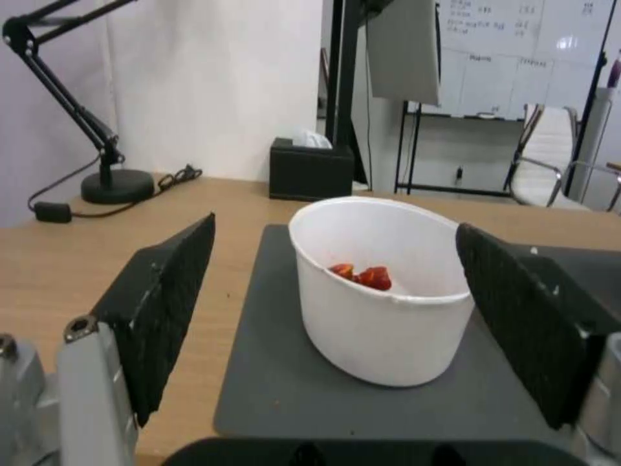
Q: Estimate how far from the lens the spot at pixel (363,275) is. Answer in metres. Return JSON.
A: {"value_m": 0.431}
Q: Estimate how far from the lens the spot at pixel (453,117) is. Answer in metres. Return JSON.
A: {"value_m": 2.831}
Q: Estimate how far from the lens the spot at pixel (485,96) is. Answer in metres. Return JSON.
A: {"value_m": 2.796}
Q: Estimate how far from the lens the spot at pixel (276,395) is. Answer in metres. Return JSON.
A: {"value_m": 0.310}
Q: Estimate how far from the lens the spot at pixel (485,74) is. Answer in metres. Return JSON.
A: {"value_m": 2.751}
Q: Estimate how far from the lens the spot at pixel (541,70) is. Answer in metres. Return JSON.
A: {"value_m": 2.761}
